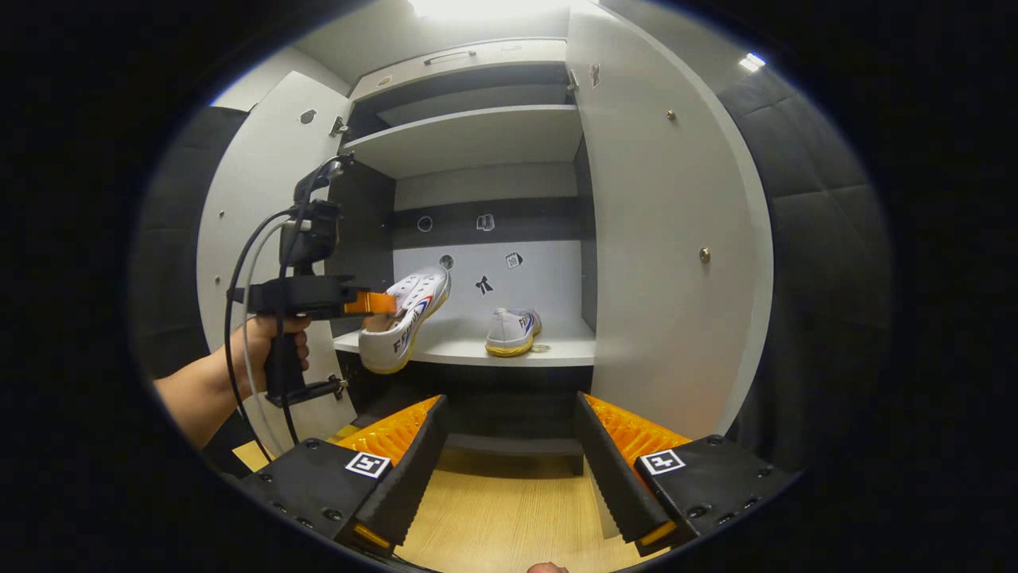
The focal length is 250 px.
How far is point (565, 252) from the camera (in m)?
0.595
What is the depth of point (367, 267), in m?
0.521
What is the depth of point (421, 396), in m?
0.520
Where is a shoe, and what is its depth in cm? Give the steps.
Pixel: (514, 329)
Edges: (489, 328), (534, 336)
Span in the image = √((534 − 489)² + (336 − 328)²) = 46 px
Physical span ≈ 6.6 cm
Distance from the camera = focal length × physical span / span in the image = 250 × 6.6 / 46 = 35.9 cm
